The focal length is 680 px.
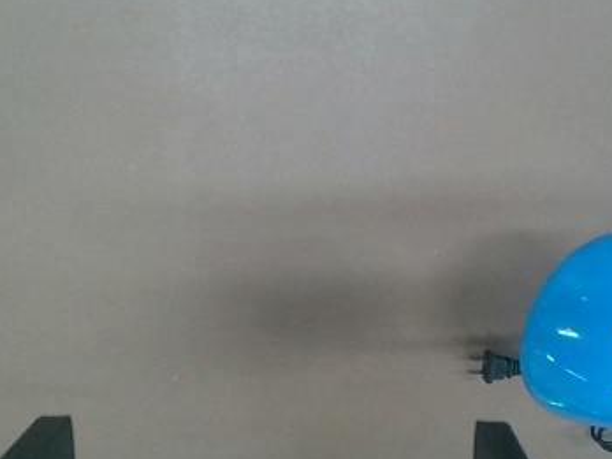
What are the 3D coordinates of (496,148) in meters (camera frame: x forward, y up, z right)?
(0.566, 0.069, 0.161)

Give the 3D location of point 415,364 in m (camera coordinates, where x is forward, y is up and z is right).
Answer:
(0.611, -0.120, 0.098)

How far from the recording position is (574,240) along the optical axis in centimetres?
58.1

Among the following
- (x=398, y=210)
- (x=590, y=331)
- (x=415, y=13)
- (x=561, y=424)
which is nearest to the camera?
(x=590, y=331)

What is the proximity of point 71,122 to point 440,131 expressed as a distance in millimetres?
310

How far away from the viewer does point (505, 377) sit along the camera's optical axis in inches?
23.54

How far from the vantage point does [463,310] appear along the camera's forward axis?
23.56 inches

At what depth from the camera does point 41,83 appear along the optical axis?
56.7cm

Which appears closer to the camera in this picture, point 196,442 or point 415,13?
point 415,13

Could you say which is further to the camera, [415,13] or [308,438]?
[308,438]

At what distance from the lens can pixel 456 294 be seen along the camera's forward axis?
596 millimetres

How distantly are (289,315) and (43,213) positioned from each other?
0.755 feet

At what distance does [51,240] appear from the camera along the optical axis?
23.49 inches

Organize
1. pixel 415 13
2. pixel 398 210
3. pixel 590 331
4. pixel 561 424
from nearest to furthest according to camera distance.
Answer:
pixel 590 331 < pixel 415 13 < pixel 398 210 < pixel 561 424

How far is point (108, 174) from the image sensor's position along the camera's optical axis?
582 millimetres

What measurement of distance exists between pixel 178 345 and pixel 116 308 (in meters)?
0.06

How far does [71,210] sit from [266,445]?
0.898 ft

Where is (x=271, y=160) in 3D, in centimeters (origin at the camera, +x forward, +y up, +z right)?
(57.5, 5.8, -2.9)

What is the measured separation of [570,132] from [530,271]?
0.12m

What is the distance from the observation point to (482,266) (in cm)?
58.9

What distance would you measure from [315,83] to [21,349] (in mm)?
352

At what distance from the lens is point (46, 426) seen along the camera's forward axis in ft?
0.47

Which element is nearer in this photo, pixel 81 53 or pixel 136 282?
pixel 81 53
